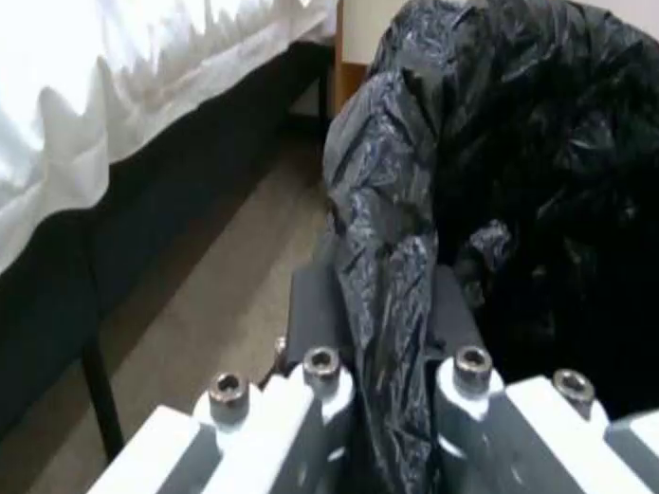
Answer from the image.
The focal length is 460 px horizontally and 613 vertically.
Input: Identify the one closer to the camera: the surface at (411, 226) or the surface at (305, 38).
Output: the surface at (411, 226)
Input: Identify the one closer to the camera: the surface at (39, 287) or the surface at (592, 118).
Output: the surface at (592, 118)
Input: Identify the one closer to the camera: the surface at (239, 351) or the surface at (308, 71).
Output: the surface at (239, 351)
Input: In this picture, how far from the camera is the surface at (408, 426)?
Output: 9 centimetres
Input: How far off is the surface at (411, 226) from the surface at (39, 287)?
Output: 42 centimetres
Input: I'd like to know the distance between the surface at (408, 426) and the surface at (305, 38).
Output: 99 centimetres
